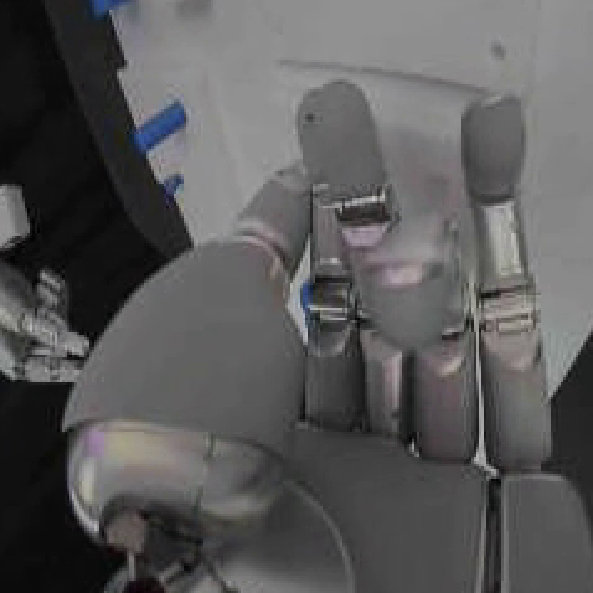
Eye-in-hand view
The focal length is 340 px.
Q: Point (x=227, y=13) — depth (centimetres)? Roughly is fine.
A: 15 centimetres
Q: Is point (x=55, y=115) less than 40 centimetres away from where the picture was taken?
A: no
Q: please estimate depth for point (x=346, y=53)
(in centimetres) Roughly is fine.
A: 11 centimetres
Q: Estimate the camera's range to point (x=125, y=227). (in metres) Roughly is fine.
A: 1.15 metres
